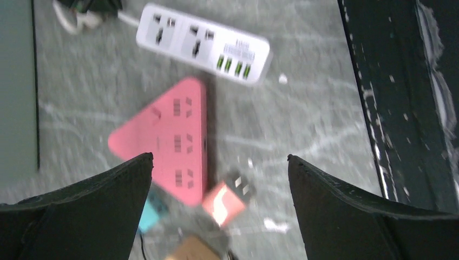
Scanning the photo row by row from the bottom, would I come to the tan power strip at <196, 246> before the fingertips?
yes
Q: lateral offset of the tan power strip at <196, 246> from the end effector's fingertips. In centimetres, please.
left 3.6cm
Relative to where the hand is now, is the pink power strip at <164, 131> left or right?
left
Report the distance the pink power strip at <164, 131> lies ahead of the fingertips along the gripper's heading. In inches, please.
3.6in
